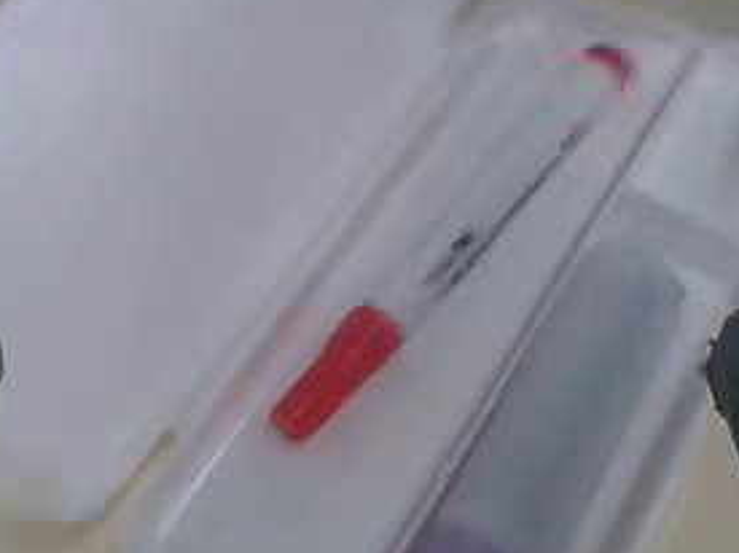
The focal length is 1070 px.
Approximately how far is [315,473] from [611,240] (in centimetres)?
8.8

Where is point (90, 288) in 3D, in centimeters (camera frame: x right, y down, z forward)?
(-5.4, 0.2, 20.0)

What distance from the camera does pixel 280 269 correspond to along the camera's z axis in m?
0.23

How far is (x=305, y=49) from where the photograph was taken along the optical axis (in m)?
0.23

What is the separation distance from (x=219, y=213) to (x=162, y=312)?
0.02 meters

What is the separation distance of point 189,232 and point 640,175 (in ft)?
0.36

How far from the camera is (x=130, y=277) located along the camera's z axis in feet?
0.68

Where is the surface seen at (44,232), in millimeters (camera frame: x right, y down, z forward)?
(-59, -8, 190)

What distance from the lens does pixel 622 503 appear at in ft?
0.72

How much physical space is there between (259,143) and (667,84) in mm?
109

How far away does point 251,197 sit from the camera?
0.742ft

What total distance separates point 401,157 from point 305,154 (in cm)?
2.8

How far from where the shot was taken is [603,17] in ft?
0.92

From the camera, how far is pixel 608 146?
261mm

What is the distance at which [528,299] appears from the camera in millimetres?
241

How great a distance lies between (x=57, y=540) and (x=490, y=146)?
5.29 inches

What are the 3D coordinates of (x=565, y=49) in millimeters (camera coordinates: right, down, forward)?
(49, -58, 275)

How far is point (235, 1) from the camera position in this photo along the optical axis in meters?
0.21
